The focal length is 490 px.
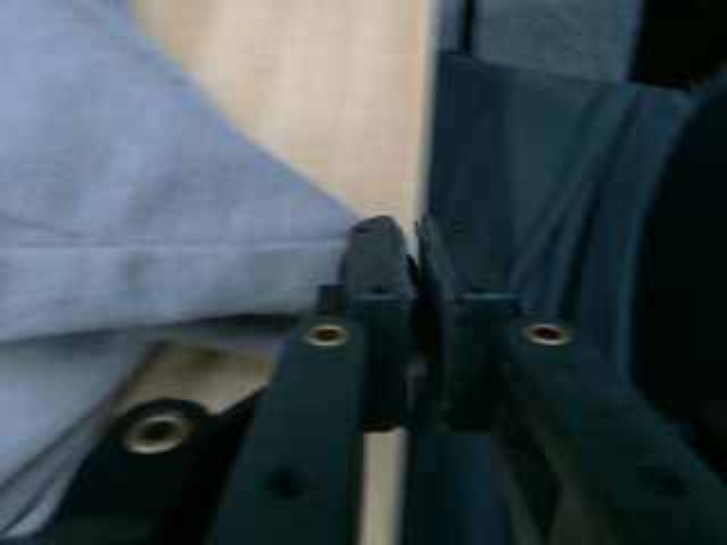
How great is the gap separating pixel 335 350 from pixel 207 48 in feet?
0.563

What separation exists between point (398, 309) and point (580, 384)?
3.2 cm

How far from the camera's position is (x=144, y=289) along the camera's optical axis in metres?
0.111

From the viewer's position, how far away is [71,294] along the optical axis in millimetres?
110

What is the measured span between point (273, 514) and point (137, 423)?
0.025m

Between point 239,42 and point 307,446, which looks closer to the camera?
point 307,446

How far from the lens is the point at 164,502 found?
0.172 feet

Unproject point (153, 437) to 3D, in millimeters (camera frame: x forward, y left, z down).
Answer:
(63, 27, 21)

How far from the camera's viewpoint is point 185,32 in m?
0.203

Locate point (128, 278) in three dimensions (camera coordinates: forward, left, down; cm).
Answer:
(11.2, 5.3, 0.1)

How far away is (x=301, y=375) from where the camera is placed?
0.069 m

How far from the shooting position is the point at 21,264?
11.3 cm

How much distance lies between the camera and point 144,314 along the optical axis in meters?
0.110

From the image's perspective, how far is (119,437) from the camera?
0.061 metres

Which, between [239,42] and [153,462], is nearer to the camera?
[153,462]

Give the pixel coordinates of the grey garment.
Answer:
(62, 228)
